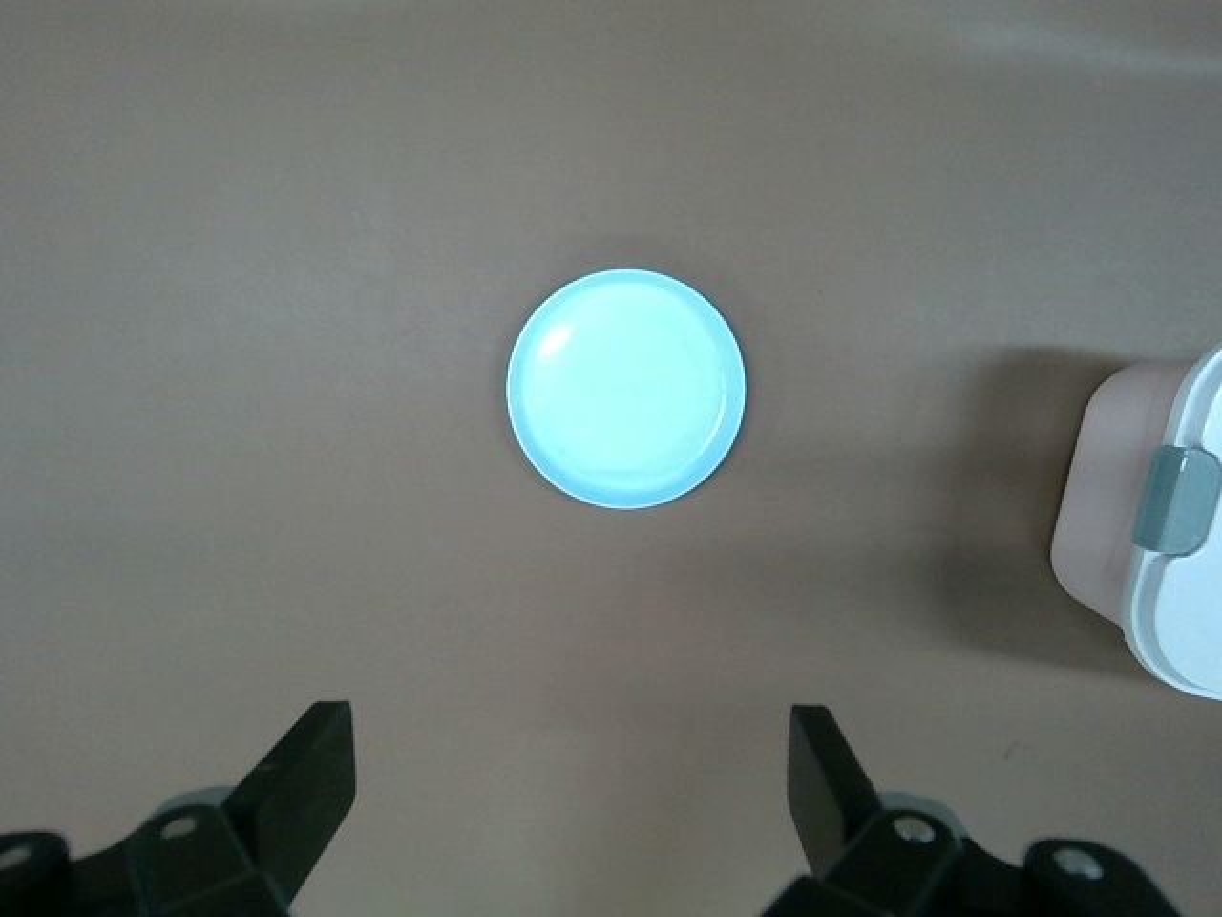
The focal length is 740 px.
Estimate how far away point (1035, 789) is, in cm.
63.4
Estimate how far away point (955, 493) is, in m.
0.60
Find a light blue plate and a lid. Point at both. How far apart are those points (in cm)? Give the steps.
Light blue plate: at (625, 390), depth ≈ 58.9 cm
Lid: at (1173, 616), depth ≈ 45.3 cm
Gap in the image plane ≈ 37.0 cm
Depth gap = 58.9 - 45.3 = 13.6 cm
Straight-line distance = √(gap in the image plane² + depth gap²) = √(37.0² + 13.6²) = 39.4 cm
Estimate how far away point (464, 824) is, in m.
0.64
